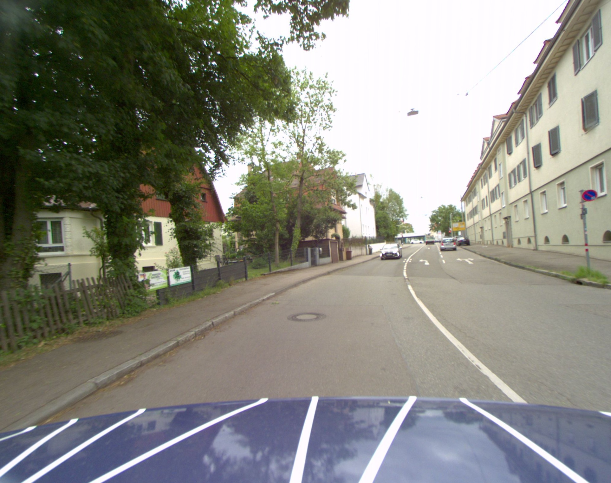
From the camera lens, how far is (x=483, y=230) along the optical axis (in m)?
41.8

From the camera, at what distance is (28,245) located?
17.6 feet

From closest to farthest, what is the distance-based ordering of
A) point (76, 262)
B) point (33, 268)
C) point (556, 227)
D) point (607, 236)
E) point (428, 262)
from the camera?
point (33, 268), point (607, 236), point (76, 262), point (556, 227), point (428, 262)

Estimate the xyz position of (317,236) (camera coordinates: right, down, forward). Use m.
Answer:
(1.10, -0.39, 23.86)

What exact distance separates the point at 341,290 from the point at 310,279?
269cm

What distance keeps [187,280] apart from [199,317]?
2.75 meters

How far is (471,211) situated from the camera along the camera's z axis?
5445 cm

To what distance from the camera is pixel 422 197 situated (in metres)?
38.0

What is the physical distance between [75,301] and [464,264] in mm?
19755

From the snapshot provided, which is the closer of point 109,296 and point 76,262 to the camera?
point 109,296

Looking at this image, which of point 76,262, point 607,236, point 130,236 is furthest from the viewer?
point 76,262

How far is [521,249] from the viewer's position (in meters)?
24.0

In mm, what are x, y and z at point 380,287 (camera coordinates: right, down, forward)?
(2954, 1805, 11053)

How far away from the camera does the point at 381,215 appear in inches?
2121

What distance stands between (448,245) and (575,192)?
63.7 ft

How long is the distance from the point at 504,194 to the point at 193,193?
29.3 meters

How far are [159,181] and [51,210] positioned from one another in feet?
10.0

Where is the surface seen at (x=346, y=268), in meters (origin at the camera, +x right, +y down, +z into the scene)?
(2.93, 1.89, 20.00)

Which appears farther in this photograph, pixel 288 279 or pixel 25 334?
pixel 288 279

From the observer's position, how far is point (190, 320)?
6496mm

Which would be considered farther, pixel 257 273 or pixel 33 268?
pixel 257 273

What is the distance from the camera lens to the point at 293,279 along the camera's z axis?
1337 cm

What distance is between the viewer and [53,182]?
15.6 ft
